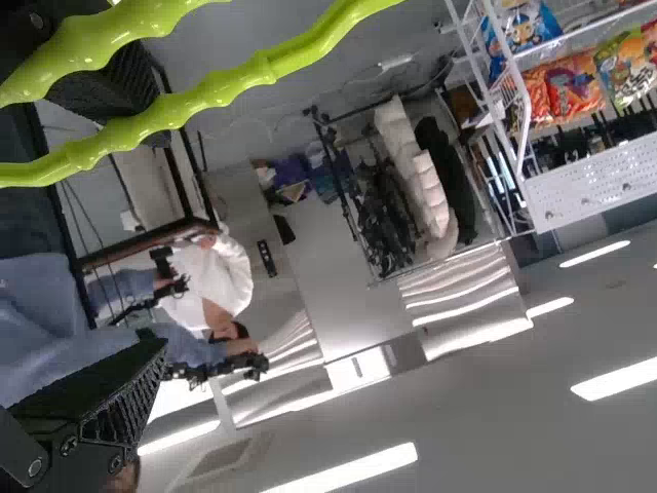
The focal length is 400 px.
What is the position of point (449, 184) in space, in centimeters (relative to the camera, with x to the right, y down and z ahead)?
(96.2, -46.2, 319.4)

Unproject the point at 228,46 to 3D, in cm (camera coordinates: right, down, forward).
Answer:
(-55.2, -109.1, 223.0)

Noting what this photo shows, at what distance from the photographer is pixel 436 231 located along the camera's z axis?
3218 mm

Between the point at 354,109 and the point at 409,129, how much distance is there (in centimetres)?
63.2

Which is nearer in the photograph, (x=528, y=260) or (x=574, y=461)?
(x=574, y=461)

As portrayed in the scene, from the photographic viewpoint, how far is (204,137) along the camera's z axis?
3132mm

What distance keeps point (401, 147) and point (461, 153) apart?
3.291 feet

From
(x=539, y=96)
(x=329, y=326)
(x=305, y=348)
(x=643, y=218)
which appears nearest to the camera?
(x=539, y=96)

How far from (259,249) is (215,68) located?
1846 mm

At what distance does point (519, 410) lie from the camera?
2809 millimetres

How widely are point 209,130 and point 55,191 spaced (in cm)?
204.9

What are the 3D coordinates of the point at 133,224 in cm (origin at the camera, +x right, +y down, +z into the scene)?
(-195.3, -18.4, 404.8)

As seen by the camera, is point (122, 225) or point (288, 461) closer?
point (288, 461)

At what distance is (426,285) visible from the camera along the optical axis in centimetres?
366.8

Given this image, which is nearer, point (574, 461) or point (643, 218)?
point (574, 461)

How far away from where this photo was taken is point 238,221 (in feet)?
12.74

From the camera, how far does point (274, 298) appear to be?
152.12 inches

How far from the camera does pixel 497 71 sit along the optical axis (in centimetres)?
135.8

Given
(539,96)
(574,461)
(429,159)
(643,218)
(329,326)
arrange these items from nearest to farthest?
(539,96) → (574,461) → (429,159) → (329,326) → (643,218)

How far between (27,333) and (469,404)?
3068 millimetres

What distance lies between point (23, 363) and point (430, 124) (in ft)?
10.24

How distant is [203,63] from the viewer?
7.503 ft

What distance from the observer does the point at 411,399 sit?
12.080ft
